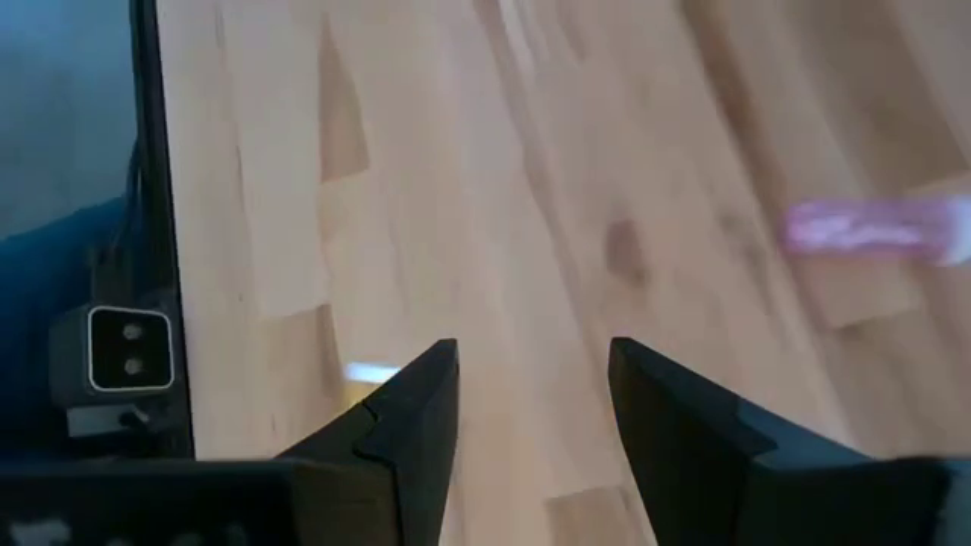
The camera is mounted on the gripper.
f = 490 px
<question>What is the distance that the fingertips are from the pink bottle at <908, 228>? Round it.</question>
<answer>Approx. 20 cm</answer>
